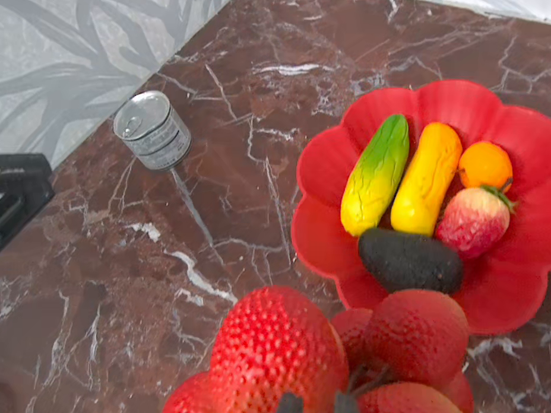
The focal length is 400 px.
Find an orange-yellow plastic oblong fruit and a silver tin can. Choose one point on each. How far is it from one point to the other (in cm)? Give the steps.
Orange-yellow plastic oblong fruit: at (431, 171), depth: about 37.9 cm
Silver tin can: at (150, 127), depth: about 48.9 cm
Gap across the image: about 31.4 cm
Depth gap = 48.9 - 37.9 = 11.0 cm
Distance = sqrt(gap across the image^2 + depth gap^2) = sqrt(31.4^2 + 11.0^2) = 33.3 cm
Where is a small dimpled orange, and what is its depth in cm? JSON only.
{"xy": [483, 167], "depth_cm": 36.9}
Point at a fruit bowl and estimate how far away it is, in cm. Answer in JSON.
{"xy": [546, 241], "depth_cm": 32.6}
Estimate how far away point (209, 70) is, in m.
0.62
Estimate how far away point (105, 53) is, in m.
0.67
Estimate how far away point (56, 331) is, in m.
0.43
